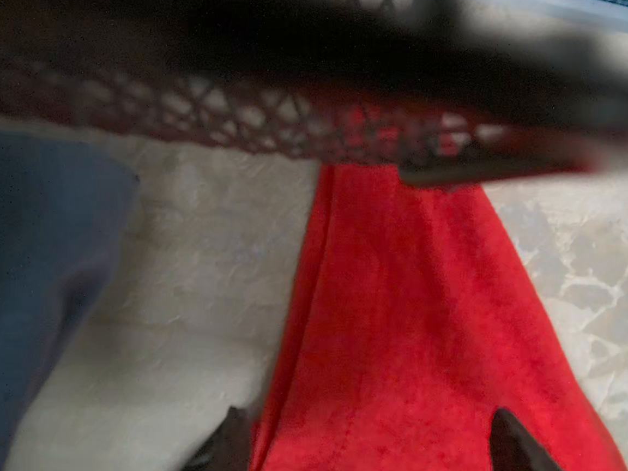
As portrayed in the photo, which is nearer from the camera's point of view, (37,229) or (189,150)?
(37,229)

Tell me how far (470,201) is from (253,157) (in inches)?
3.02

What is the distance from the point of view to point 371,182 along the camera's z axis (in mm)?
125

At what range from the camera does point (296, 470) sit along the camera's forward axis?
11.9 cm

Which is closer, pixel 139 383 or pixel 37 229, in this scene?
pixel 37 229

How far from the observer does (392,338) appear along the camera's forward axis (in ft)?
0.403

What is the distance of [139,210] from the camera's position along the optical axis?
124mm

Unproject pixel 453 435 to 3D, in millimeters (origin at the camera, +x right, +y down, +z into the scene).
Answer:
(47, 62, 120)

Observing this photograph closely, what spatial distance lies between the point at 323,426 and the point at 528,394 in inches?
2.81

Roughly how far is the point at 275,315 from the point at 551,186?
111 millimetres

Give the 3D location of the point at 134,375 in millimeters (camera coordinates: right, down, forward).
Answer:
(-53, 39, 123)

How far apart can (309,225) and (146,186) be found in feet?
0.171

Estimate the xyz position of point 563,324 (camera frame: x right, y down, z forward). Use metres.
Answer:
(0.093, 0.031, 0.126)

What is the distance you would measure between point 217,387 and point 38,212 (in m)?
0.067

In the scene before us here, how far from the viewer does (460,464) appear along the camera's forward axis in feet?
0.392

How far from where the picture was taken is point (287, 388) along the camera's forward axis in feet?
0.399

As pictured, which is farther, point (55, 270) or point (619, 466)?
point (619, 466)

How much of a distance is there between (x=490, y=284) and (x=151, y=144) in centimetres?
12.1

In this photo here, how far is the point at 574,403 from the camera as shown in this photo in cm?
12.0

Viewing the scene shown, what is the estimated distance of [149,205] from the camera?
12.4 cm

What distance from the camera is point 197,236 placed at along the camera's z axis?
12.5 cm
